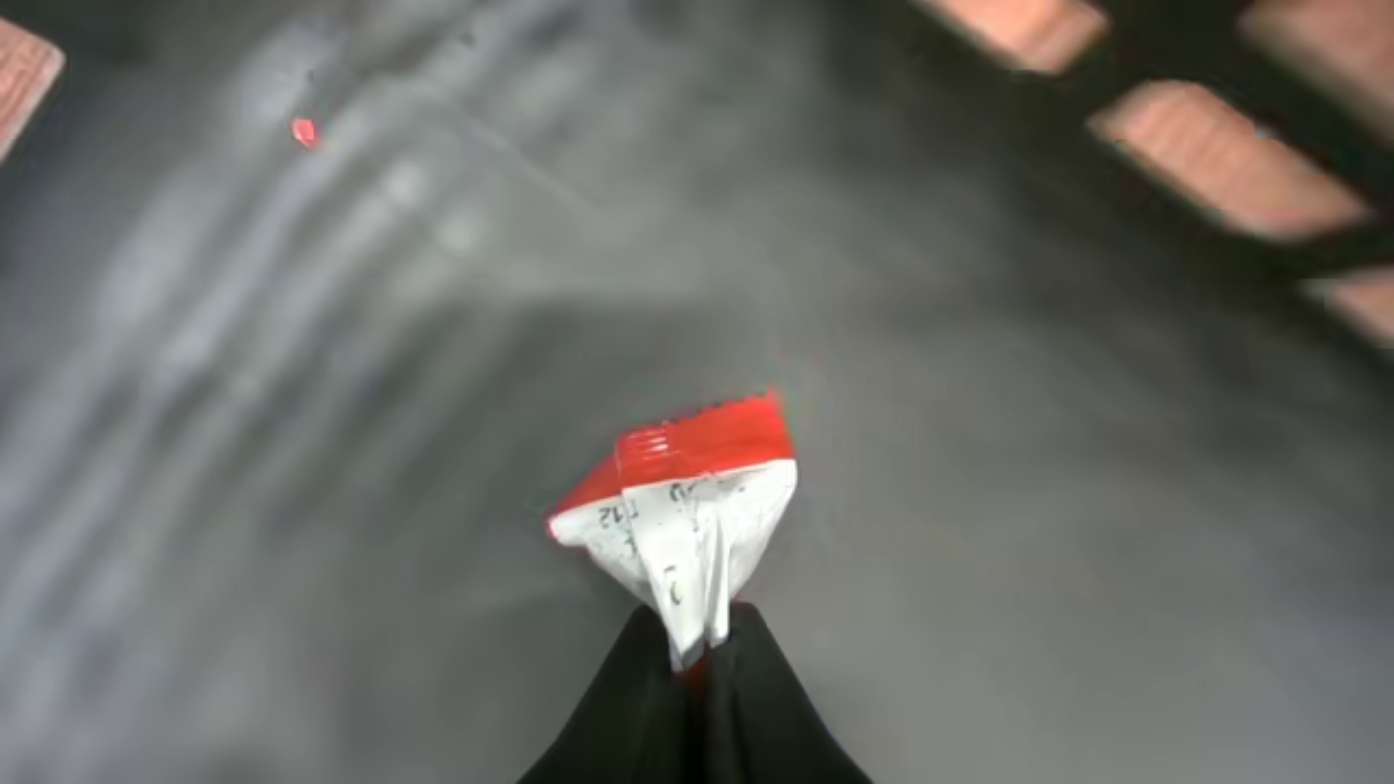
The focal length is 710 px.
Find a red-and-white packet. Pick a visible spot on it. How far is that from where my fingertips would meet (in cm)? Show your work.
Where the fingertips would meet: pixel (692, 644), depth ≈ 9.5 cm
Red-and-white packet: pixel (676, 510), depth ≈ 9.0 cm
Ahead = object depth - fingertip depth = 9.0 - 9.5 = -0.5 cm
Right of the fingertips ≈ -0.2 cm
Down from the fingertips ≈ -1.9 cm
Straight-line distance = √(ahead² + right² + down²) = √((-0.5)² + (-0.2)² + (-1.9)²) = 2.0 cm
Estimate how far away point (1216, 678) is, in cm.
11.3
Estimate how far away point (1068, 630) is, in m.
0.11
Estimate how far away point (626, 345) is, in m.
0.11
